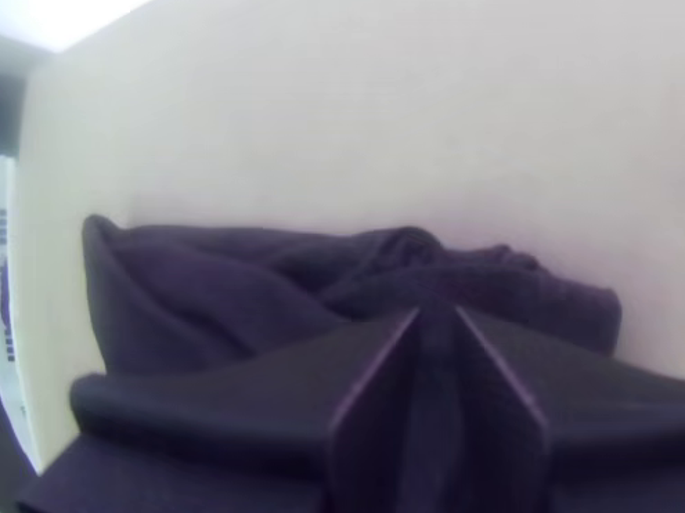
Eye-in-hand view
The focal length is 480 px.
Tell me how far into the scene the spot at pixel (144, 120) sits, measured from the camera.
Around 0.327 meters.
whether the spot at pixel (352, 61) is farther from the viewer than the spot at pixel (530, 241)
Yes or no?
Yes.
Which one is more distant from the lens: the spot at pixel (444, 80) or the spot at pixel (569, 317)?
The spot at pixel (444, 80).
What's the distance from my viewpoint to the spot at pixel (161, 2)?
Around 0.318 meters.
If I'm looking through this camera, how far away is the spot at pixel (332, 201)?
Around 0.220 meters.
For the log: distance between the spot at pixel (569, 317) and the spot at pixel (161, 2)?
Around 0.359 meters.
